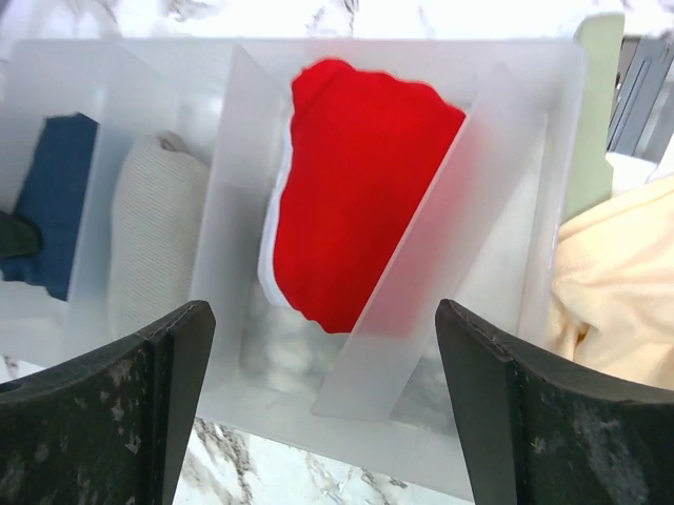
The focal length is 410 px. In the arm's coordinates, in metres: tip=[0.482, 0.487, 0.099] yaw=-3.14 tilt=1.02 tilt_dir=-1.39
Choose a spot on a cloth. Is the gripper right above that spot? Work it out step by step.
Cloth: pixel (50, 202)
Where the gripper would land: (351, 308)
Gap right in the picture ≈ -0.177 m
Gap up in the picture ≈ 0.062 m
Picture right, in the arm's axes = (cos(yaw), sin(yaw)) = (cos(-3.14), sin(-3.14)) = (-1.000, -0.002)
Picture up, in the arm's axes = (-sin(yaw), cos(yaw)) = (0.002, -1.000)
Move = gap right × picture right + gap up × picture up = -0.177 × (-1.000, -0.002) + 0.062 × (0.002, -1.000) = (0.177, -0.062) m
Target = tip + move = (0.482, 0.487) + (0.177, -0.062) = (0.659, 0.425) m
Length of the move = √(0.177² + (-0.062)²) = 0.188 m
Lined up (within 0.02 m)? 0.188 ≥ 0.02, so no
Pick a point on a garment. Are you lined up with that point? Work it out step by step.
Garment: pixel (162, 183)
Where the gripper would land: (351, 308)
Gap right in the picture ≈ -0.093 m
Gap up in the picture ≈ 0.063 m
Picture right, in the arm's axes = (cos(yaw), sin(yaw)) = (cos(-3.14), sin(-3.14)) = (-1.000, -0.002)
Picture up, in the arm's axes = (-sin(yaw), cos(yaw)) = (0.002, -1.000)
Move = gap right × picture right + gap up × picture up = -0.093 × (-1.000, -0.002) + 0.063 × (0.002, -1.000) = (0.093, -0.063) m
Target = tip + move = (0.482, 0.487) + (0.093, -0.063) = (0.575, 0.424) m
Length of the move = √(0.093² + (-0.063)²) = 0.112 m
Lined up (within 0.02 m)? 0.112 ≥ 0.02, so no
